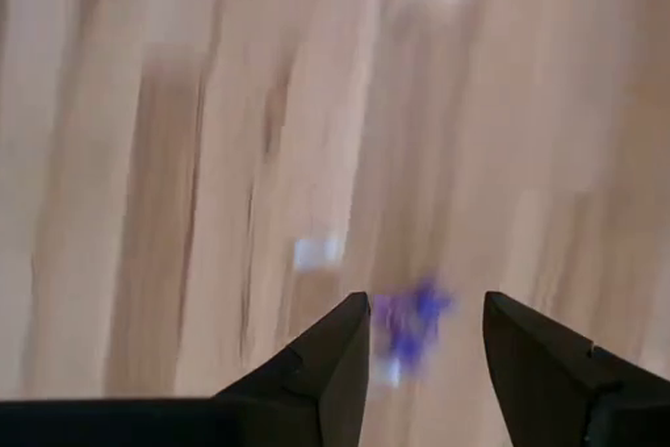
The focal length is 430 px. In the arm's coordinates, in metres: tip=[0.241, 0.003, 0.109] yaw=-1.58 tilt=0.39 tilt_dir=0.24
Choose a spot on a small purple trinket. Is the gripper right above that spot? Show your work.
Small purple trinket: at (410, 322)
Going straight down, the gripper lands at: (434, 273)
Error right in the image ≈ -0.013 m
Error up in the image ≈ -0.027 m
Image right, in the arm's axes = (cos(yaw), sin(yaw)) = (cos(-1.58), sin(-1.58)) = (-0.009, -1.000)
Image up, in the arm's axes = (-sin(yaw), cos(yaw)) = (1.000, -0.009)
Move = error right × image right + error up × image up = -0.013 × (-0.009, -1.000) + (-0.027) × (1.000, -0.009) = (-0.027, 0.013) m
New position = tip + move = (0.241, 0.003) + (-0.027, 0.013) = (0.214, 0.016) m
Length of the move = √((-0.027)² + 0.013²) = 0.030 m
Lined up (within 0.02 m)? 0.030 ≥ 0.02, so no
